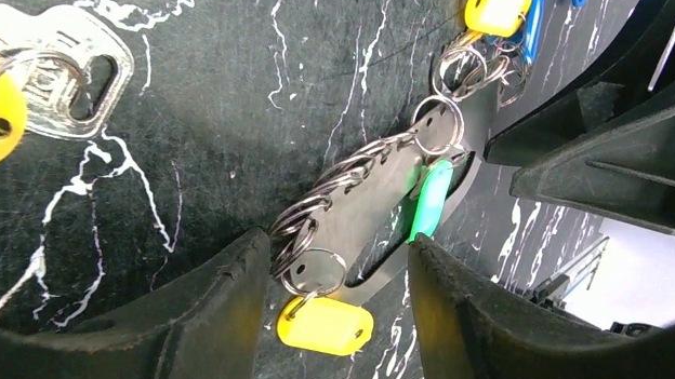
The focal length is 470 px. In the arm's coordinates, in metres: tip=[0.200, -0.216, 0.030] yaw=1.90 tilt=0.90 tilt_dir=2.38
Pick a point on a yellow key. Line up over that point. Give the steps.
Yellow key: at (326, 326)
Where the gripper would land: (301, 220)
Offset right in the image ~ 0.007 m
Offset up in the image ~ -0.052 m
Image right, in the arm's axes = (cos(yaw), sin(yaw)) = (cos(1.90), sin(1.90)) = (-0.323, 0.946)
Image up, in the arm's axes = (-sin(yaw), cos(yaw)) = (-0.946, -0.323)
Move = offset right * image right + offset up * image up = 0.007 * (-0.323, 0.946) + (-0.052) * (-0.946, -0.323) = (0.047, 0.023) m
New position = tip + move = (0.200, -0.216) + (0.047, 0.023) = (0.247, -0.193) m
Distance to move = sqrt(0.047**2 + 0.023**2) = 0.052 m
Lined up to begin with (within 0.02 m)? 0.052 >= 0.02, so no
